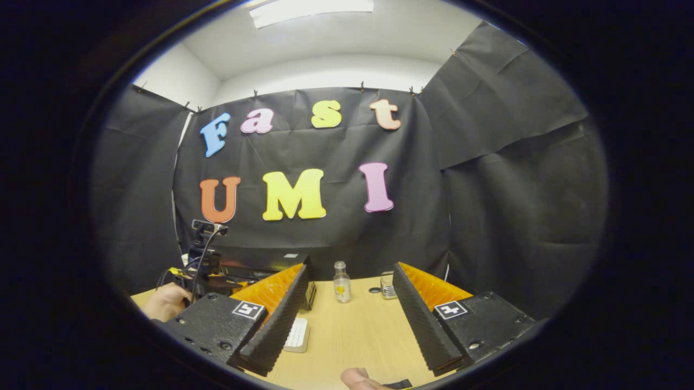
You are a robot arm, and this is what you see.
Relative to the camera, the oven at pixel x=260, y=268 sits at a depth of 50.6 cm.
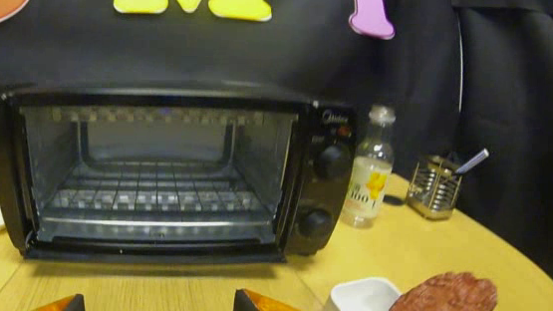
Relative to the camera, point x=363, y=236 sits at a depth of 42.1 cm.
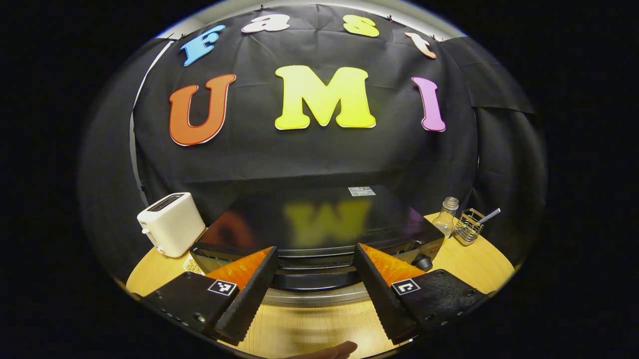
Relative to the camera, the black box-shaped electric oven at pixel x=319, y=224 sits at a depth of 19.1 cm.
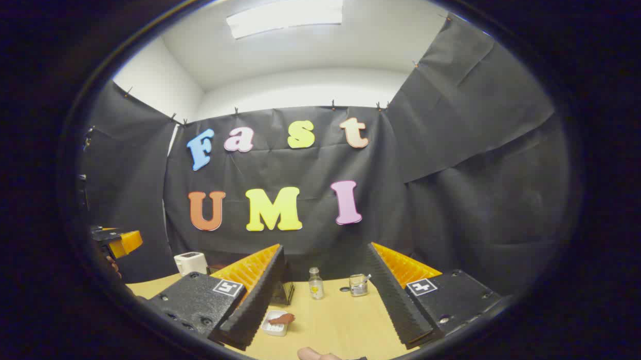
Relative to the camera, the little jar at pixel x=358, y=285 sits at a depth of 57.9 cm.
